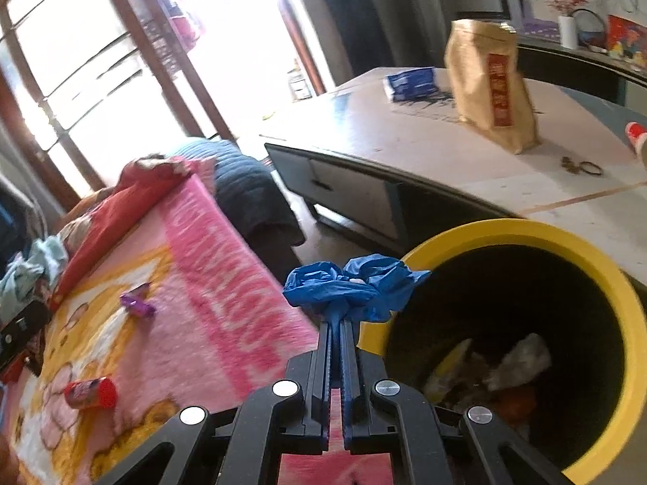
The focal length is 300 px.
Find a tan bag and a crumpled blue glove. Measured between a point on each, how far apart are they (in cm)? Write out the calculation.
Tan bag: pixel (494, 87), depth: about 39.1 cm
Crumpled blue glove: pixel (353, 285), depth: about 13.1 cm
Gap in the image plane: about 41.9 cm
Depth gap = 39.1 - 13.1 = 26.0 cm
Straight-line distance = sqrt(gap in the image plane^2 + depth gap^2) = sqrt(41.9^2 + 26.0^2) = 49.3 cm
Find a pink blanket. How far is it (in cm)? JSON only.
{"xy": [217, 302], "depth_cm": 26.3}
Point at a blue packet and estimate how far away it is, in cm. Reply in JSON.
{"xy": [411, 82], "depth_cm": 74.1}
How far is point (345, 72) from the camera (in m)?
1.512
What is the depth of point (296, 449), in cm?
6.8
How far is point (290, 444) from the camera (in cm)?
6.8
